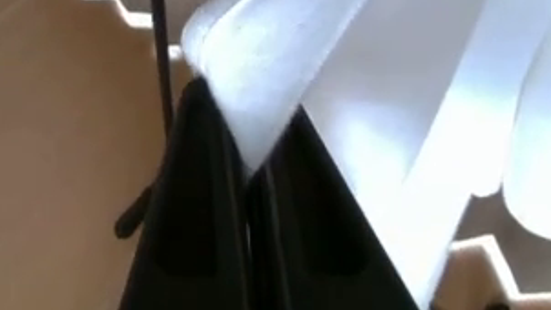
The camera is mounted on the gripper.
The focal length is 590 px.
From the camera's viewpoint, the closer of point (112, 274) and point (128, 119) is point (112, 274).
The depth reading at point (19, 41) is 162 centimeters.
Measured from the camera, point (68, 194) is 141 centimeters away.
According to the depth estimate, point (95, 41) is 165 centimeters from the camera.
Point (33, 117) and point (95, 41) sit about 30 centimeters from each other.
